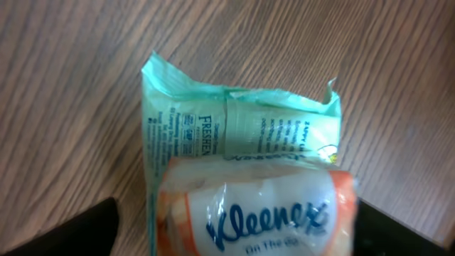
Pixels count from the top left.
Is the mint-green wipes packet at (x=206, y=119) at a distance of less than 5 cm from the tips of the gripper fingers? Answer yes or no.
yes
